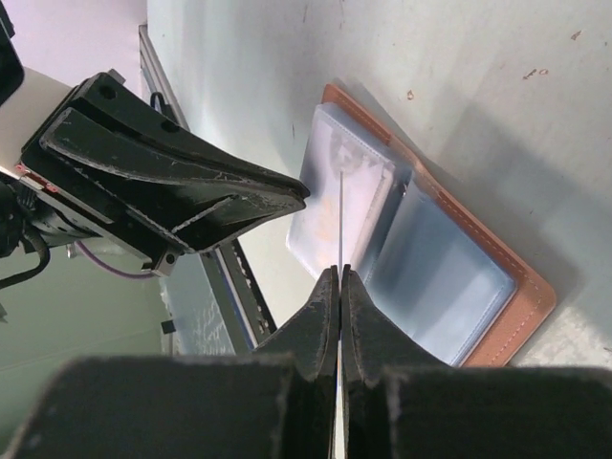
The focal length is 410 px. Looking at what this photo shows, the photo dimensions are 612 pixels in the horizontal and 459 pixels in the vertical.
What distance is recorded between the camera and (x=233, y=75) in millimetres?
360

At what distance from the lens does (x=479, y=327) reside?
148mm

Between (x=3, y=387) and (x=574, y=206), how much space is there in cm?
210.2

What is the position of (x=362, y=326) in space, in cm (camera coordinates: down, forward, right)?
(2.2, 9.2, 1.3)

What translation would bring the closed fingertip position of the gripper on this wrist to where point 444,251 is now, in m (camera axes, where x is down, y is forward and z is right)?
(-0.008, 0.011, 0.042)

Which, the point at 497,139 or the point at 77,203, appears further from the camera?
the point at 77,203

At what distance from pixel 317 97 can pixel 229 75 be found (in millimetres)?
162

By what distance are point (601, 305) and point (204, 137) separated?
1.412 feet

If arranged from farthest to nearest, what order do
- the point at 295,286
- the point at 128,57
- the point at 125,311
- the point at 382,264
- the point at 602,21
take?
1. the point at 125,311
2. the point at 128,57
3. the point at 295,286
4. the point at 382,264
5. the point at 602,21

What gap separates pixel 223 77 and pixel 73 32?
45.3cm

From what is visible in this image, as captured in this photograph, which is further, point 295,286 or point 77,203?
point 295,286

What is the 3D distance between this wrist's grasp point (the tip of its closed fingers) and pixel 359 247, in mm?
57

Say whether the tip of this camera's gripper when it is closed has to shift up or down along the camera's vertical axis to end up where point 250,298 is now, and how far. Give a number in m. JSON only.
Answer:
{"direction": "down", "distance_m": 0.052}

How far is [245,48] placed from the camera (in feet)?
1.077

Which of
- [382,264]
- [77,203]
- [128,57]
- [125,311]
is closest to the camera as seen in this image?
[382,264]

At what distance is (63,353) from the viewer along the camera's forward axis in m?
1.726

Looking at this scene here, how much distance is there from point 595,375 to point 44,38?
832mm

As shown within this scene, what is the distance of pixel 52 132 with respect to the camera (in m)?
0.200

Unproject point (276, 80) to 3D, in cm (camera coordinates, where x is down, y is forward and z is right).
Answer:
(-10.3, 28.8, -2.0)

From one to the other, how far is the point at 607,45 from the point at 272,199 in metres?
0.158

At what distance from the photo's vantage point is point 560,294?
126 millimetres

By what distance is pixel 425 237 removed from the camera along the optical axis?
16.9 centimetres

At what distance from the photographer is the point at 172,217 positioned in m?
0.242

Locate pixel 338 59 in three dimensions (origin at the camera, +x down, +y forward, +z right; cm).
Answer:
(-9.0, 21.8, 1.8)

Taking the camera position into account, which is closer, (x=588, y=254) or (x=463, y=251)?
(x=588, y=254)

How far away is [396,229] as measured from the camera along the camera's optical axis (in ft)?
0.606

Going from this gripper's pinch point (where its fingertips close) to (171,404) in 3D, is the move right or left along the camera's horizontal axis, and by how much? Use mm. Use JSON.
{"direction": "left", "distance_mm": 23}
